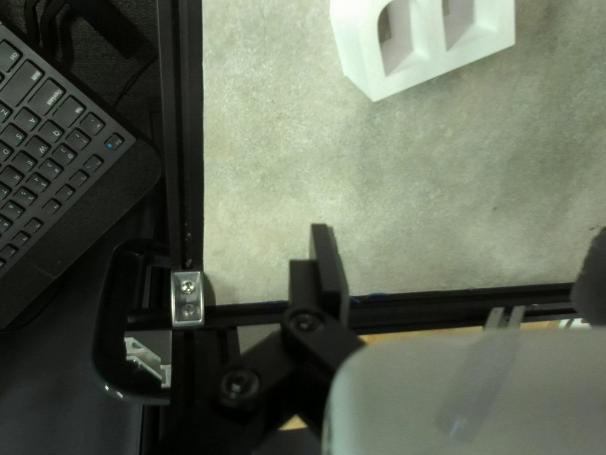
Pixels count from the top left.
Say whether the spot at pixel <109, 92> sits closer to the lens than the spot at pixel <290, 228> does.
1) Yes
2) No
2)
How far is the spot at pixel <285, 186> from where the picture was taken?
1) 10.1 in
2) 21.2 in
1)
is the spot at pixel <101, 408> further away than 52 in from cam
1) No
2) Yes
1)
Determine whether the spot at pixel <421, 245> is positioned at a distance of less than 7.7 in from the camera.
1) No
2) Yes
1)
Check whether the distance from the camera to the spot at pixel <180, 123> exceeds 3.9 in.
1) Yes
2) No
1)
